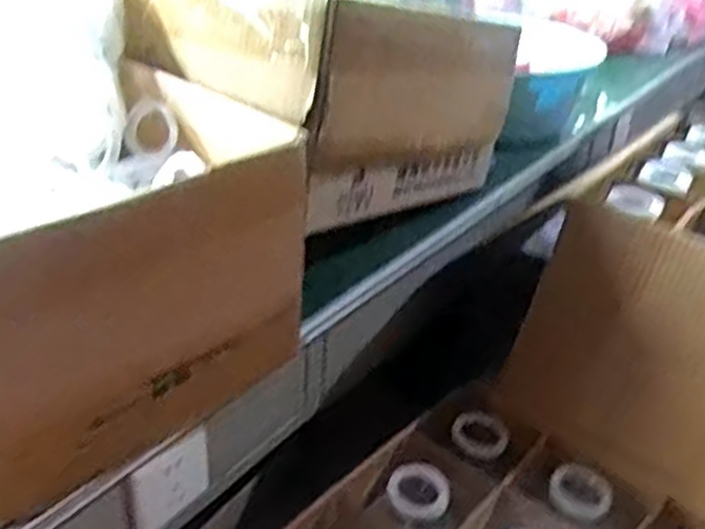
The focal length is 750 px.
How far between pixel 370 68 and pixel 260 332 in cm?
26.6

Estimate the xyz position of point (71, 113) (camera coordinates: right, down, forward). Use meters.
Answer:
(-0.335, -0.180, 0.869)

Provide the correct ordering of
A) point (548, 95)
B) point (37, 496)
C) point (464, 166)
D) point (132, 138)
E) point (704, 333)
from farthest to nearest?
point (548, 95) > point (464, 166) > point (704, 333) > point (132, 138) > point (37, 496)

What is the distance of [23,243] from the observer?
15.79 inches

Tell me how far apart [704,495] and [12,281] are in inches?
26.55

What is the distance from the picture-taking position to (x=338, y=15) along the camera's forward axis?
625mm

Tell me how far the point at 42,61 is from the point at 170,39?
0.737 feet

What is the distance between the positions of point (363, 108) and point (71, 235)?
344 millimetres

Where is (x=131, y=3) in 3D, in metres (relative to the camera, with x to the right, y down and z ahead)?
(-0.221, -0.261, 0.731)

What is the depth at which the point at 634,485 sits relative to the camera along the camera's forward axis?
806 millimetres

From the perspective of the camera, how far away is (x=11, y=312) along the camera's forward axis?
416 mm

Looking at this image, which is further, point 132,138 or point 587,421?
point 587,421

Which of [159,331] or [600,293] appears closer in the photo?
[159,331]

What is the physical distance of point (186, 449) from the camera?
2.119ft

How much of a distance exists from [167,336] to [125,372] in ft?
0.123

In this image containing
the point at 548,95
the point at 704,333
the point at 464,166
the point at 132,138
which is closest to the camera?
the point at 132,138

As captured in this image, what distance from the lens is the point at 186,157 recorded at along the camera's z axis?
1.987 ft

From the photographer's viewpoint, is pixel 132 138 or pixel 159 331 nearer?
pixel 159 331

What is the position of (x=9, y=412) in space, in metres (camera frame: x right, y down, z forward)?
(-0.209, 0.091, 0.448)

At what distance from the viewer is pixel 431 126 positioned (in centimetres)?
80.8

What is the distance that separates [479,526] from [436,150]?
384mm

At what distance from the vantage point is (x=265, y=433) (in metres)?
0.747

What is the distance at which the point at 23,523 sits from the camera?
48.6cm
